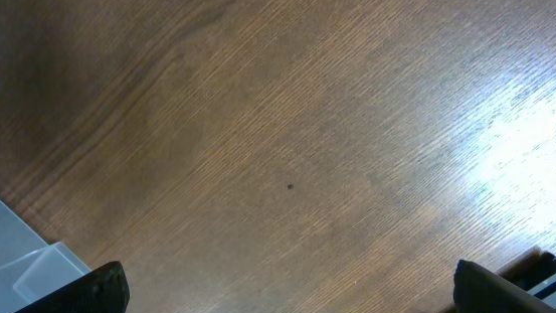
1. Taking 20in as the threshold, is pixel (x=65, y=49) beyond it from the camera? Answer yes or no.
no
2. Taking 16in as the threshold, is pixel (x=546, y=279) beyond it from the camera? Answer yes or no.
no
3. Taking 4in as the threshold, is pixel (x=408, y=134) beyond it from the camera? Answer yes or no.
yes
